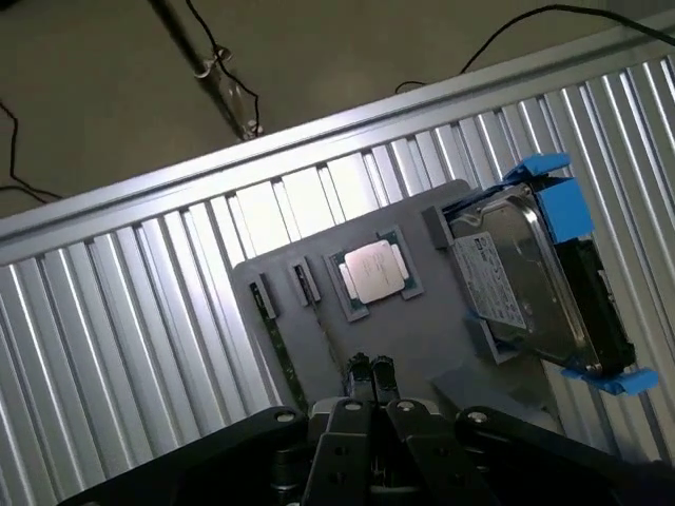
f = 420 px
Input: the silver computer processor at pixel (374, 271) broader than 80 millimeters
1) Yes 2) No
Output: 2) No
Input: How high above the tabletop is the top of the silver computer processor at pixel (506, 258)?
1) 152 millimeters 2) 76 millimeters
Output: 1) 152 millimeters
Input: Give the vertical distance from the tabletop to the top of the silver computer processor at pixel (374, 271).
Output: 21 millimeters.
